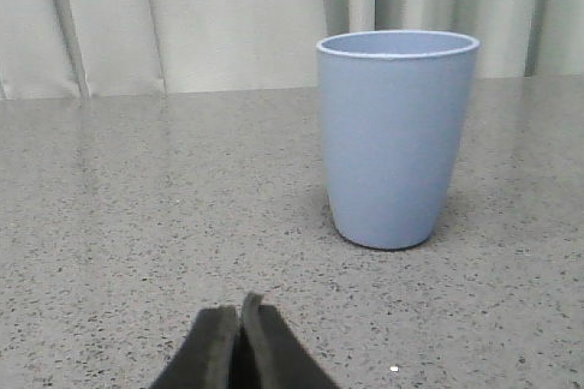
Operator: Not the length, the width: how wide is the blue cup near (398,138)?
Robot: I'd say 6.7 centimetres.
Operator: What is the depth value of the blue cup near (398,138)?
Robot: Around 27.9 centimetres.
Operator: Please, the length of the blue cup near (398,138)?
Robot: It's 12.1 centimetres long.
